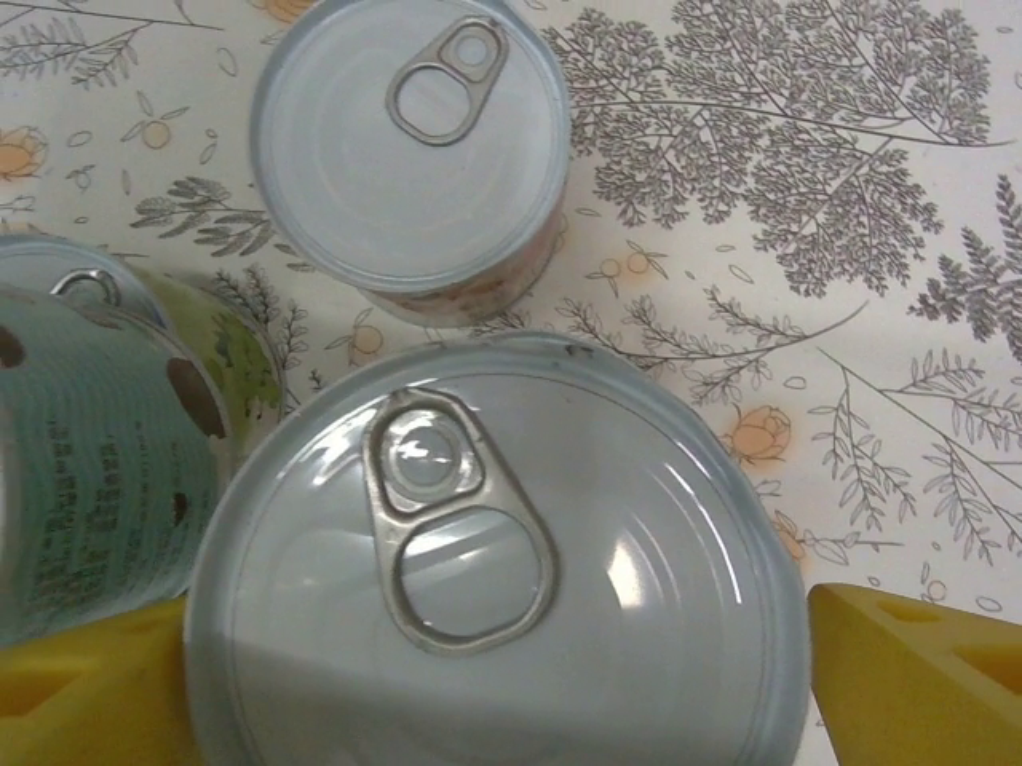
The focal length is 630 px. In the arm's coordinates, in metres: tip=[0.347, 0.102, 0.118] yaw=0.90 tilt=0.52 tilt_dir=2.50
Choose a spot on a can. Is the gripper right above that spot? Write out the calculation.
Can: at (412, 120)
Where the gripper would land: (523, 619)
Gap right in the picture ≈ -0.023 m
Gap up in the picture ≈ 0.100 m
Picture right, in the arm's axes = (cos(yaw), sin(yaw)) = (cos(0.90), sin(0.90)) = (0.622, 0.783)
Picture up, in the arm's axes = (-sin(yaw), cos(yaw)) = (-0.783, 0.622)
Move = gap right * picture right + gap up * picture up = -0.023 * (0.622, 0.783) + 0.100 * (-0.783, 0.622) = (-0.093, 0.044) m
Target = tip + move = (0.347, 0.102) + (-0.093, 0.044) = (0.254, 0.146) m
Distance to move = sqrt((-0.093)^2 + 0.044^2) = 0.103 m
Lined up (within 0.02 m)? 0.103 >= 0.02, so no
